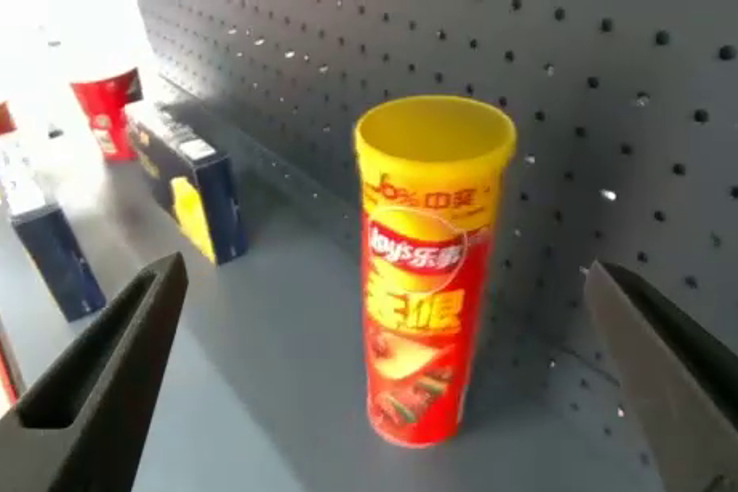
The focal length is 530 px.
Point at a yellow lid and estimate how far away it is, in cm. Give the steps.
Position in the image: (437, 132)
Edges: (356, 137), (516, 137)
Apparent size = 516 − 356 = 160 px
Actual size ≈ 6.8 cm
Depth = focal length × actual size / apparent size = 530 × 6.8 / 160 = 22.5 cm
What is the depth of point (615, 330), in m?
0.109
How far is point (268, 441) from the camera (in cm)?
35.8
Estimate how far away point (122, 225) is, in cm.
52.8
